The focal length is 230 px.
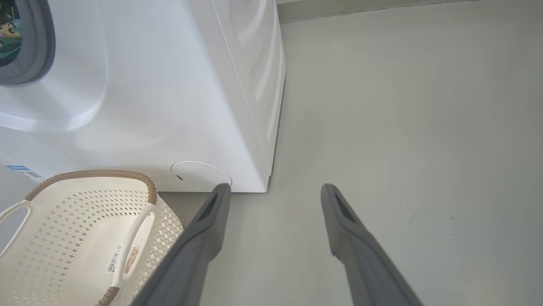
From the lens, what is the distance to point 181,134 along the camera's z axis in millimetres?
304

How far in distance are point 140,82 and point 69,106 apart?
0.160m

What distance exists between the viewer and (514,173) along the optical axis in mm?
369

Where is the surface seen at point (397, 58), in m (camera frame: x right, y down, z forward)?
(0.337, -0.253, 0.607)

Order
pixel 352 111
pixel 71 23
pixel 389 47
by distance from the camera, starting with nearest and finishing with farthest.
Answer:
pixel 71 23, pixel 352 111, pixel 389 47

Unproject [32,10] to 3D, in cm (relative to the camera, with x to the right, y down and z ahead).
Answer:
(-22.8, -13.6, 19.7)

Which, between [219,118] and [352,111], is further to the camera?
[352,111]

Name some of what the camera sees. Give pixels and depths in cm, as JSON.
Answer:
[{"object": "grey rubber gasket", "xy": [47, 42], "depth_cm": 22.7}]

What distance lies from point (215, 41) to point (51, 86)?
24.1 cm

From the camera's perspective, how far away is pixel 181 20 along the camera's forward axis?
0.180 metres

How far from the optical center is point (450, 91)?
50.5 cm

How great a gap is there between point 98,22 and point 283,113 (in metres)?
0.411

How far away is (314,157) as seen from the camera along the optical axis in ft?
1.550

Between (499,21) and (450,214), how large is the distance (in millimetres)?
660

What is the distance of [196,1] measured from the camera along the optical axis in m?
0.185

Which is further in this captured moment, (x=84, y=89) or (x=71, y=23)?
(x=84, y=89)

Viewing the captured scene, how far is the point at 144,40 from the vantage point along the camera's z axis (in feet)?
0.647

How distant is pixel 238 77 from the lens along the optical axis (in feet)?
0.905
